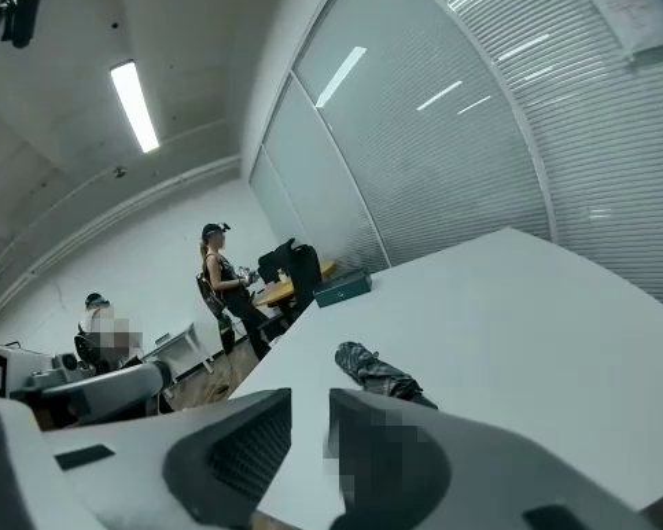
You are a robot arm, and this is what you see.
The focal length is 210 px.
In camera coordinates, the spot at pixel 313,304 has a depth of 0.979 m.
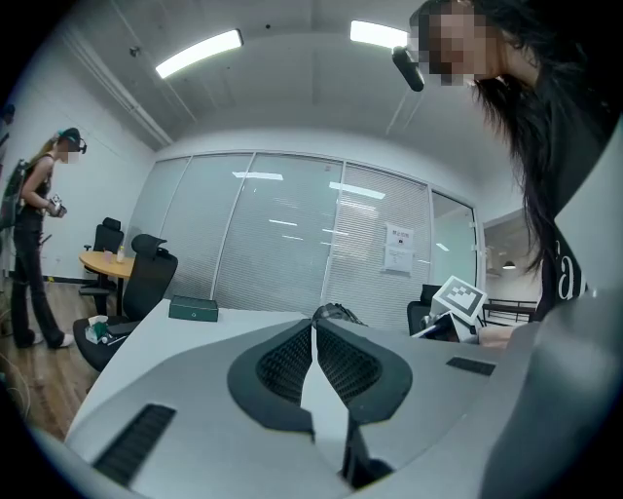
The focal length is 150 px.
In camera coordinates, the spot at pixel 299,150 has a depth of 1.534 m.
